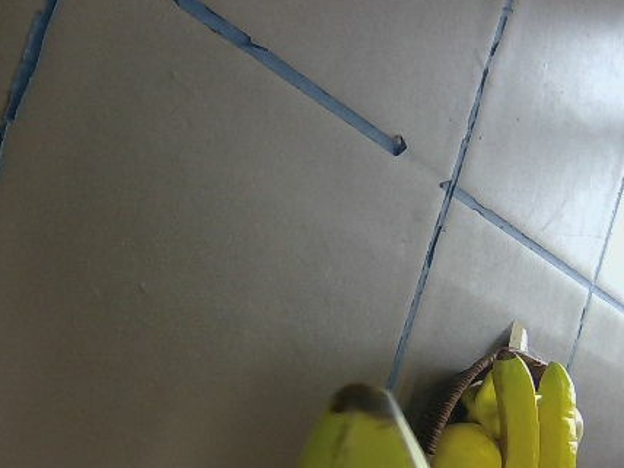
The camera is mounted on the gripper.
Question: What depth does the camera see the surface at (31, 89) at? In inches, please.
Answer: Maybe 13.1 in.

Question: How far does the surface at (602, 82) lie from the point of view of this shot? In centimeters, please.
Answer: Roughly 83.9 cm.

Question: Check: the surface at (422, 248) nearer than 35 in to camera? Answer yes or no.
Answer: yes

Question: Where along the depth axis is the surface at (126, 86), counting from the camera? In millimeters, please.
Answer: The camera is 371 mm from the surface at (126, 86).

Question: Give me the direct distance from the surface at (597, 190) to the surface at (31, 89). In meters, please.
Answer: 0.739 m or so.

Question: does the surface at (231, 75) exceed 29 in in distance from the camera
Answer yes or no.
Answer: no

